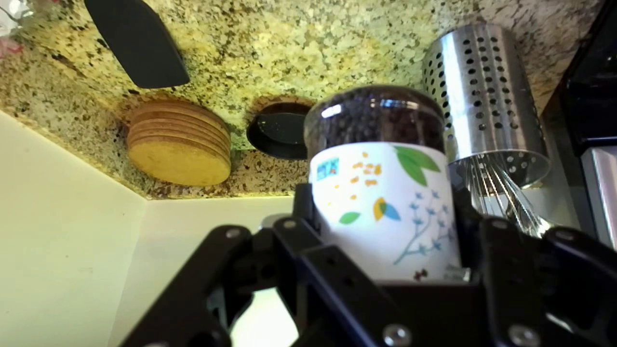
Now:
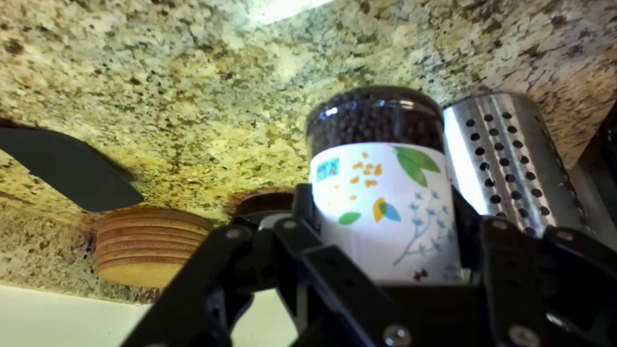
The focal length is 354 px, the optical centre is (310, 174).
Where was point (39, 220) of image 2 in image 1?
[84, 95]
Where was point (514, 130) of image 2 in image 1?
[497, 51]
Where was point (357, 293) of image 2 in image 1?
on the gripper
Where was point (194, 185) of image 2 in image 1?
[229, 80]
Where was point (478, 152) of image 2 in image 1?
[468, 63]
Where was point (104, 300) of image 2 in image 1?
[123, 185]
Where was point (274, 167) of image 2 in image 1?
[301, 72]
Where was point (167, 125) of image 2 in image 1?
[230, 9]
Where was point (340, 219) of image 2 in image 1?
moved
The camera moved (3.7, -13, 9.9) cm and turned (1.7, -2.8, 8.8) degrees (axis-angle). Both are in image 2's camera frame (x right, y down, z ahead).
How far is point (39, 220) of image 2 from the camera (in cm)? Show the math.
Same point in image 1: (84, 95)
Lens distortion: small
Without the rotation = (84, 95) rotated by (-1.7, 2.8, -8.8) degrees = (100, 141)
Shift in y = 141 - 220 = -79 px
Pixels from centre = 141 - 174 = -33 px
Depth = (focal length * move down - pixels from centre * move ahead) / shift = (354 * (-13) - (-33) * 9.9) / (-79) = (-4602 - (-326.7)) / (-79) = -4275.3 / (-79) = 54.1 cm
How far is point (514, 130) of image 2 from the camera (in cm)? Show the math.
Same point in image 1: (497, 51)
Lens distortion: small
Without the rotation = (497, 51) rotated by (-1.7, 2.8, -8.8) degrees = (497, 31)
Shift in y = 31 - 130 = -99 px
Pixels from centre = 31 - 174 = -143 px
Depth = (focal length * move down - pixels from centre * move ahead) / shift = (354 * (-13) - (-143) * 9.9) / (-99) = (-4602 - (-1415.7)) / (-99) = -3186.3 / (-99) = 32.2 cm
